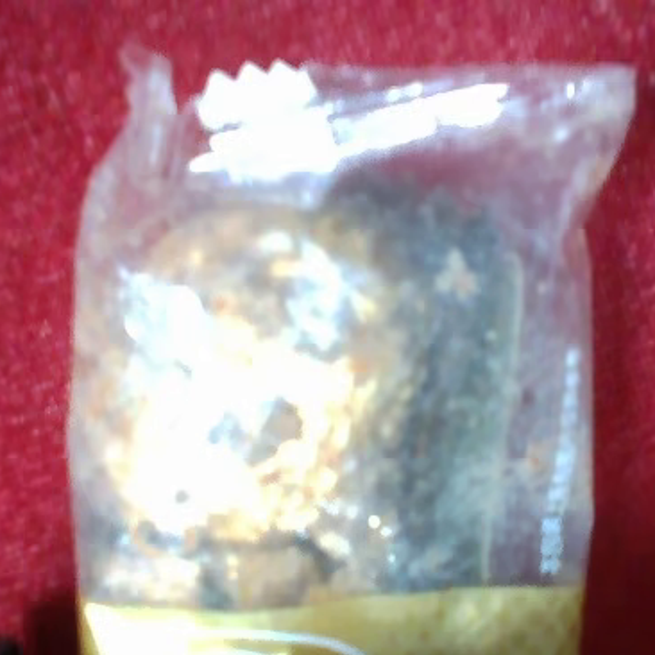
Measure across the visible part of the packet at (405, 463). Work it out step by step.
Actual span: about 4.7 cm
Edge pixels: (71, 453), (589, 469)
Apparent span = sqrt((589 - 71)^2 + (469 - 453)^2) = 518 px
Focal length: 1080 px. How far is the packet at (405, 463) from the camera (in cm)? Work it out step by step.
Distance from the camera = focal length * actual span / apparent span = 1080 * 4.7 / 518 = 9.8 cm
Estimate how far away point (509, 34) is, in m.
0.115
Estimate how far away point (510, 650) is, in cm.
10.3
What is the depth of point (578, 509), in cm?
10.2
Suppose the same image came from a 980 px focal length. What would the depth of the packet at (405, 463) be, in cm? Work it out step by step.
Distance from the camera = focal length * actual span / apparent span = 980 * 4.7 / 518 = 8.9 cm
